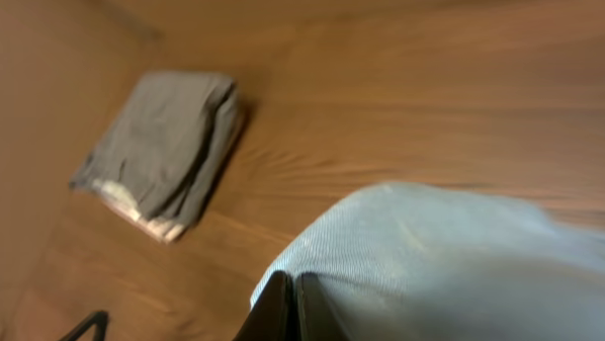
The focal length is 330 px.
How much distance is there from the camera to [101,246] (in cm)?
64.2

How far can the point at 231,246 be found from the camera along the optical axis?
49.1 cm

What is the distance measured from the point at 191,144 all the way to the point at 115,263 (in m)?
0.311

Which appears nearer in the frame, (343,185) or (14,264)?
(343,185)

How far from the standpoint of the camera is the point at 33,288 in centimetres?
70.7

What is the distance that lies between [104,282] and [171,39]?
565 millimetres

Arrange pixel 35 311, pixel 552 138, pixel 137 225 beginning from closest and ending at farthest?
1. pixel 552 138
2. pixel 137 225
3. pixel 35 311

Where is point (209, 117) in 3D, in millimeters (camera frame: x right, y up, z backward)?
(-138, 78, -484)

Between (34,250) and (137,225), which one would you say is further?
(34,250)

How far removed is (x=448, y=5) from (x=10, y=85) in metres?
0.832

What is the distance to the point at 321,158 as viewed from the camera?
47.0cm

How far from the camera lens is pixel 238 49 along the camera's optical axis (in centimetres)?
65.0

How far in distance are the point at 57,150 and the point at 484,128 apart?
86.0cm

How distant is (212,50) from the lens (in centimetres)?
68.9

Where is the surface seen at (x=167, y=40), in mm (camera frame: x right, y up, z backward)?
(-335, 321, -798)

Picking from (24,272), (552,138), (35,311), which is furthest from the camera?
(24,272)

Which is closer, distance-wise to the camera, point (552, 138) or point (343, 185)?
point (552, 138)

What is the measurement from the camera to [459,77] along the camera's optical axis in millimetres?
416

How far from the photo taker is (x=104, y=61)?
30.45 inches

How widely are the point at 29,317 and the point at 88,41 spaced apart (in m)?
0.620

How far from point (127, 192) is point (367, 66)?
44.0 cm

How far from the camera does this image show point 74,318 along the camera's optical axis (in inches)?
23.98

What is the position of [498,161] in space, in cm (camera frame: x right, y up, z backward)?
(21.4, 1.0, -36.3)
